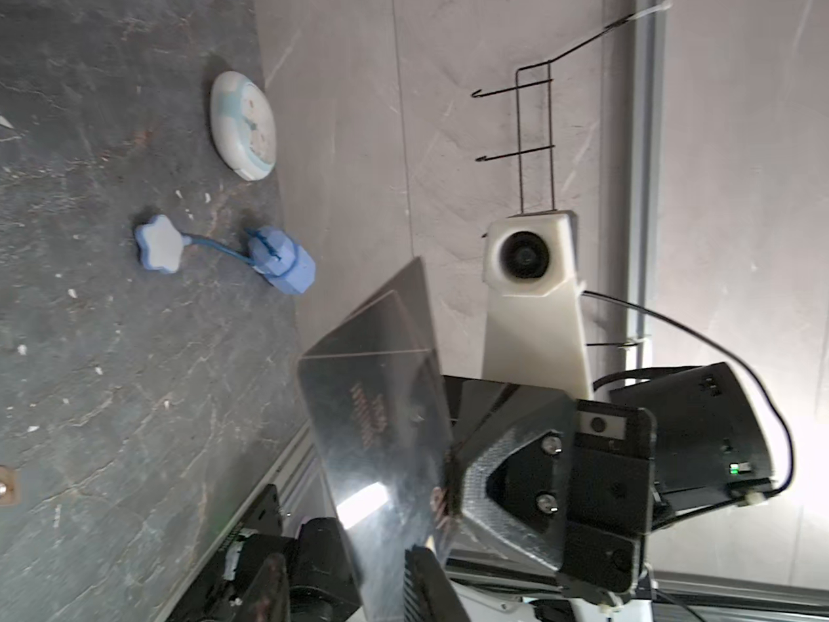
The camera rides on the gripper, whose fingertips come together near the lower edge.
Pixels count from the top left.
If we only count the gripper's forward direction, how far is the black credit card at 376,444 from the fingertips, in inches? 0.6 in
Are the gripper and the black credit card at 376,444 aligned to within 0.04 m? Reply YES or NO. YES
